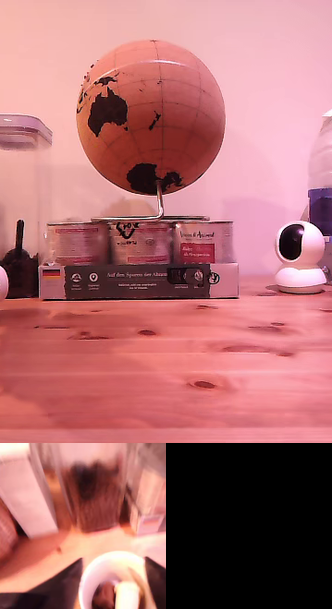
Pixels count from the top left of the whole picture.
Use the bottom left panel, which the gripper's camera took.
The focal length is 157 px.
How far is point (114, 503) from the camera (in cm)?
24.6
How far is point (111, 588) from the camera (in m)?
0.193
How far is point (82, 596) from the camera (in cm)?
15.5
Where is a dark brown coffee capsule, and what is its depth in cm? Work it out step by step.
Position in the image: (104, 597)
Endpoints: (93, 595), (114, 595)
Apparent size = 114 − 93 = 21 px
Real size ≈ 2.5 cm
Depth = focal length × real size / apparent size = 157 × 2.5 / 21 = 18.7 cm
